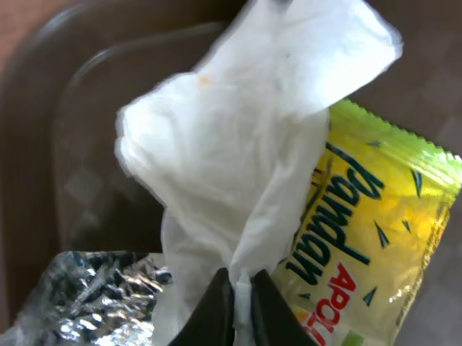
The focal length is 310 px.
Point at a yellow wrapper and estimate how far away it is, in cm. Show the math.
Location: (388, 182)
Edges: (305, 209), (425, 265)
Size in the image = √((425 − 305)² + (265 − 209)²) = 132 px
True size ≈ 3.8 cm
Distance from the camera = focal length × true size ÷ size in the image = 310 × 3.8 ÷ 132 = 8.9 cm
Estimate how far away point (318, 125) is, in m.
0.100
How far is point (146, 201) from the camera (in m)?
0.115
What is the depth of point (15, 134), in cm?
12.1
